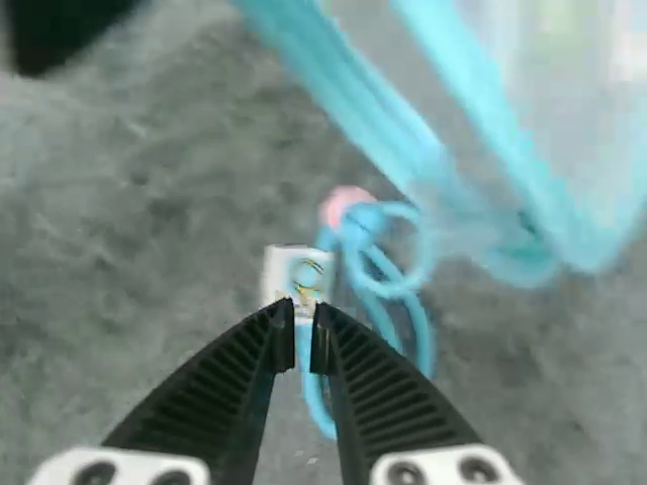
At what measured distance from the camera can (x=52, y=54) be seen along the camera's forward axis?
0.167m

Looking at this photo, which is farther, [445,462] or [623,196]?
[623,196]

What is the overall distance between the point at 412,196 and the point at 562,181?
0.061 metres

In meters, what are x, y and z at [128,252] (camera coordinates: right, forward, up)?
(-0.075, 0.169, -0.003)

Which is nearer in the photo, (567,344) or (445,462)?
(445,462)

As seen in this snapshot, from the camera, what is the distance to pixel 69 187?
0.167 m

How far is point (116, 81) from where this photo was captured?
16.9 cm

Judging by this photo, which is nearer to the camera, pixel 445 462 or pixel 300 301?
pixel 445 462

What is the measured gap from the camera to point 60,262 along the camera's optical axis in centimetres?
16.7

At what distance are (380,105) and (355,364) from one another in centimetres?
10.7

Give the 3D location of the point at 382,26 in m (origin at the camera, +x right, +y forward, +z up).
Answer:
(0.019, 0.178, 0.084)

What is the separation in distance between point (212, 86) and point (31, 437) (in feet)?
0.481

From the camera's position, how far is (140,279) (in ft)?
0.556

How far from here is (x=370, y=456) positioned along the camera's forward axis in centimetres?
8.2

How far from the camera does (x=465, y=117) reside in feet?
0.590

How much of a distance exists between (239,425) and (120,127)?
5.04 inches

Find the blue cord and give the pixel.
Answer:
(356, 244)

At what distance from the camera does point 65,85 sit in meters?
0.167
